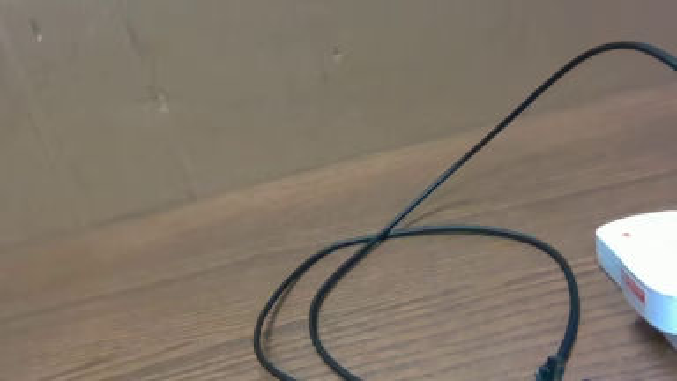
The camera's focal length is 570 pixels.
Q: At what distance from the camera does point <506, 85> appear, in centimetres? Reply in plain English.
A: The scene depth at point <506, 85> is 61.6 cm.
Q: Point <637, 267> closer than 23 cm to the lens?
A: no
Q: Determine the distance from point <362, 164> to point <390, 341>. [centimetres] Reply in plain English.
A: The real-world distance between point <362, 164> and point <390, 341> is approximately 27.5 cm.
Q: How far does point <309, 175> lie from the point of view of this shot, in centimetres? Reply in plain English.
A: Point <309, 175> sits 62.8 cm from the camera.
